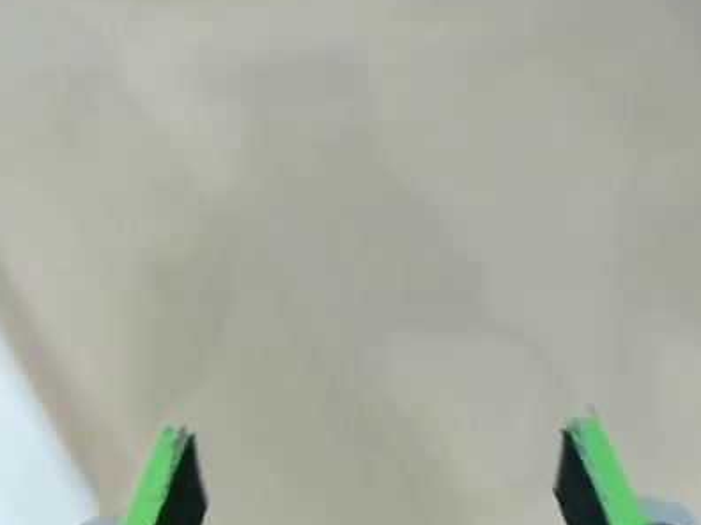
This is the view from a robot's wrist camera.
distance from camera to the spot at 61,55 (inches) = 14
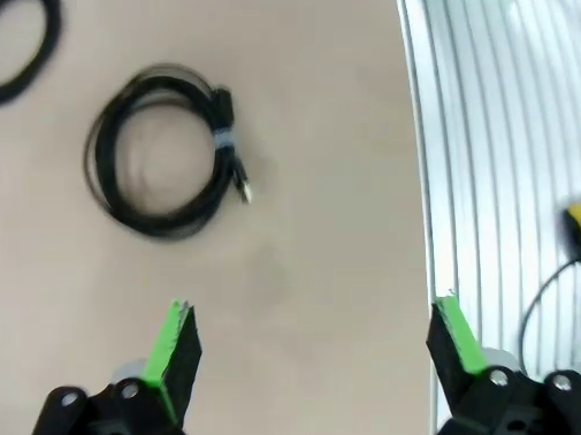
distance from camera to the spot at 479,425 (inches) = 3
